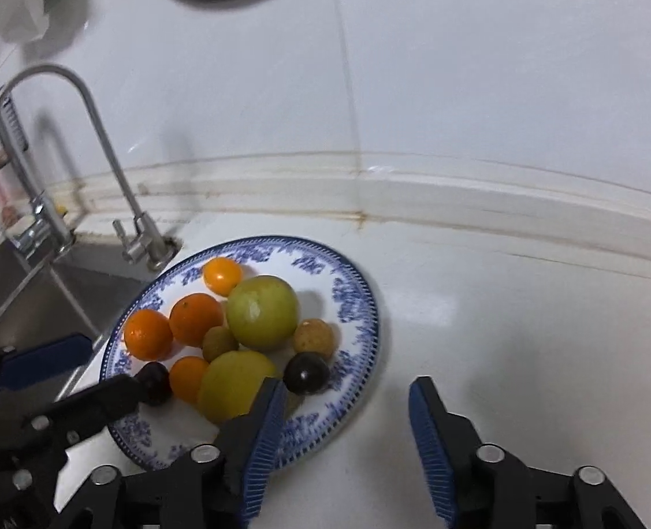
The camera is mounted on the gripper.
Is it the case that point column 50, row 361 lies farther from the camera than the dark plum @ column 305, row 373?

Nope

Tell me the distance from the viewpoint to point column 599, row 40. [mm]

163

Depth reading at the counter @ column 572, row 356? [mm]

190

Taking 200 millimetres as the threshold, is point column 262, row 248 beyond it from the camera?

Yep

Point column 584, row 157 and point column 179, row 204: how much farther off is the second one? [mm]

197

Quick one: depth of point column 323, row 282? [mm]

270

How much is the distance from the counter @ column 572, row 356 to the dark plum @ column 305, row 373? [mm]

175

How much distance lies between point column 262, row 248 and point column 50, row 361, point to point? [mm]

208

